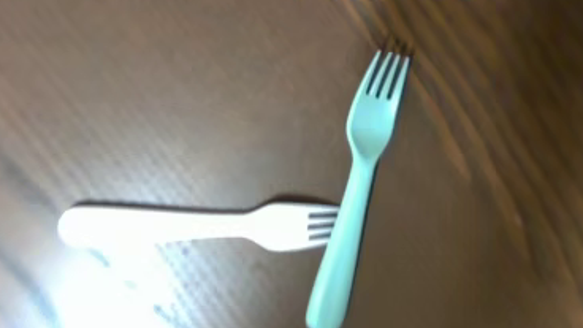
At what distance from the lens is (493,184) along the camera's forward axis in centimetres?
28.5

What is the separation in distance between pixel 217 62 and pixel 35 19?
0.322 ft

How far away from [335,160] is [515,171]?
10.1 cm

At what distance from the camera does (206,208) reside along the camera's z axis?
28.8cm

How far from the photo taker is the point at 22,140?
0.929 ft

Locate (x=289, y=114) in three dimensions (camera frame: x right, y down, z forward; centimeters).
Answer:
(-0.1, -2.6, 28.0)

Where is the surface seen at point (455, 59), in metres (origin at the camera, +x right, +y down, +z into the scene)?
(0.087, -0.056, 0.275)

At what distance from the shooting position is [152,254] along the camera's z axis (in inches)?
11.49

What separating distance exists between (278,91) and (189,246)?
0.10 m

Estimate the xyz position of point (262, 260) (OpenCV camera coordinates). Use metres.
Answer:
(-0.017, 0.055, 0.292)

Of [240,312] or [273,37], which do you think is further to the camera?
[240,312]

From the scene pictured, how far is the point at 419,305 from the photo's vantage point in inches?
11.61

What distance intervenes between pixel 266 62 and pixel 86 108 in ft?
0.33

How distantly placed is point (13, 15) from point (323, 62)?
0.17 meters

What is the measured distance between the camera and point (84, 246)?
0.29 metres

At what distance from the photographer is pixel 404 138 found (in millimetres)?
282

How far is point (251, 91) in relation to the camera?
0.913ft

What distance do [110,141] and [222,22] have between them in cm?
8.9

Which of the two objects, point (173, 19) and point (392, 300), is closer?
point (173, 19)

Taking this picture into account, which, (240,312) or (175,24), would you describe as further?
(240,312)

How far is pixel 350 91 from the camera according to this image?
278mm
